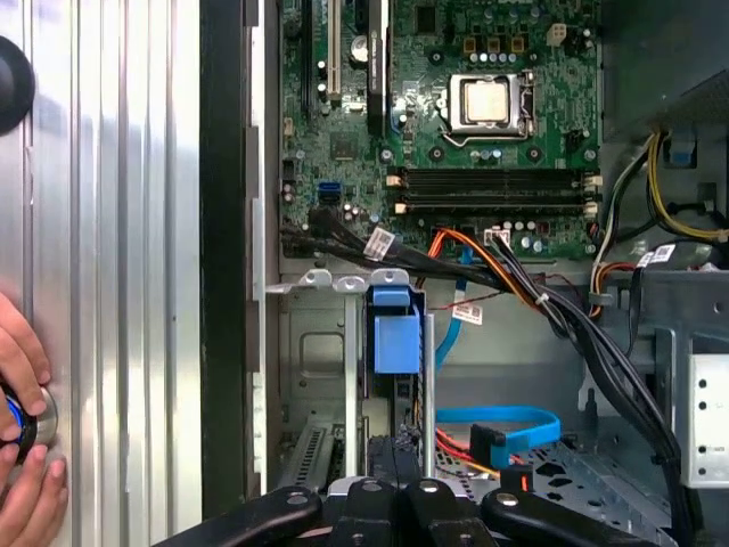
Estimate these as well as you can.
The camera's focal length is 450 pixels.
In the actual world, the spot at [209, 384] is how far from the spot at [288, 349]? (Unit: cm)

17.1

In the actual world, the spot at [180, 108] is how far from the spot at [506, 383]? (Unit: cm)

34.9

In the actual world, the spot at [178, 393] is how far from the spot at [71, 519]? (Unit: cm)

13.7

